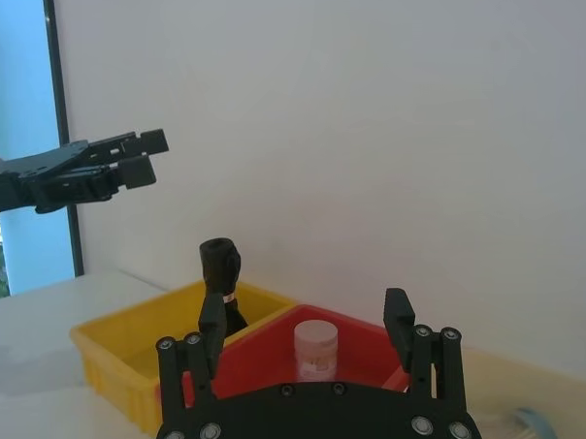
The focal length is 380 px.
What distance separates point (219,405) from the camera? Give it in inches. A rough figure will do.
It's about 4 inches away.

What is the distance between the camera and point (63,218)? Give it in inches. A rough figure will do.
It's roughly 37 inches from the lens.

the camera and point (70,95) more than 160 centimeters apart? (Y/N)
N

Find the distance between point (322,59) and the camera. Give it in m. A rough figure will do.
Point (322,59) sits about 0.46 meters away.

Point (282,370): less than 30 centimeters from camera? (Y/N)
N

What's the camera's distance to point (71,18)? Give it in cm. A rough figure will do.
Approximately 79 centimeters.

